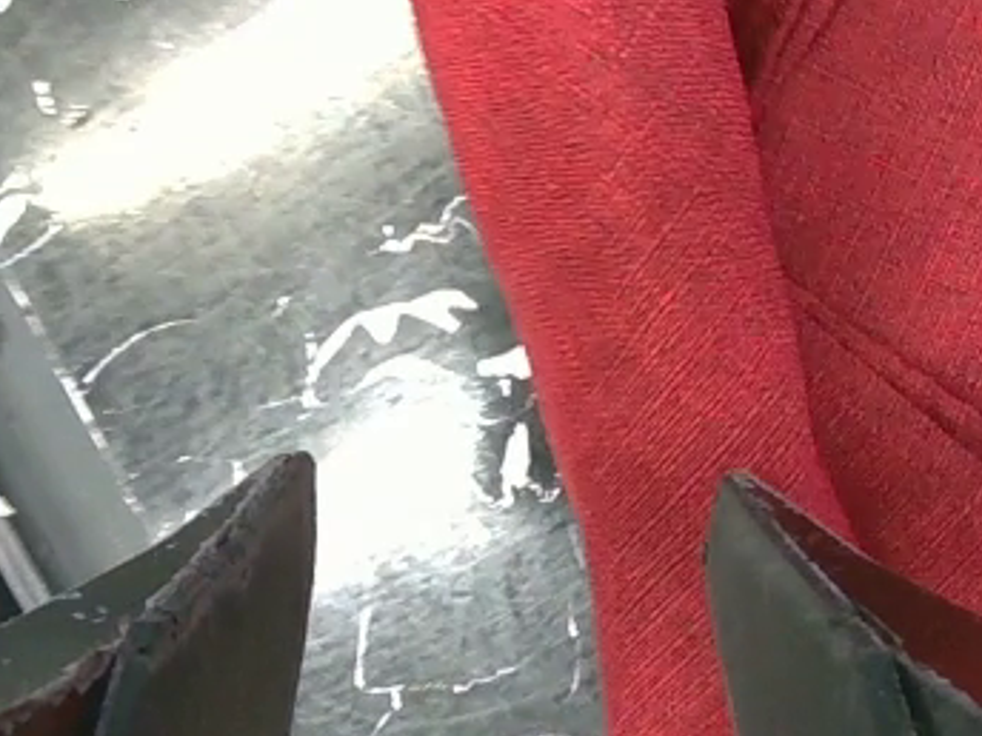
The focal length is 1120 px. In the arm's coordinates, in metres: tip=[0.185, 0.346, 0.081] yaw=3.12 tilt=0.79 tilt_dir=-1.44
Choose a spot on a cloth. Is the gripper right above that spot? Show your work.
Cloth: pixel (914, 24)
Spot straight below the gripper: (542, 436)
Gap right in the picture ~ 0.064 m
Gap up in the picture ~ 0.070 m
Picture right, in the arm's axes = (cos(yaw), sin(yaw)) = (cos(3.12), sin(3.12)) = (-1.000, 0.022)
Picture up, in the arm's axes = (-sin(yaw), cos(yaw)) = (-0.022, -1.000)
Move = gap right * picture right + gap up * picture up = 0.064 * (-1.000, 0.022) + 0.070 * (-0.022, -1.000) = (-0.066, -0.069) m
Goal = tip + move = (0.185, 0.346) + (-0.066, -0.069) = (0.119, 0.277) m
Distance to move = sqrt((-0.066)**2 + (-0.069)**2) = 0.095 m
Lined up (within 0.02 m)? 0.095 >= 0.02, so no
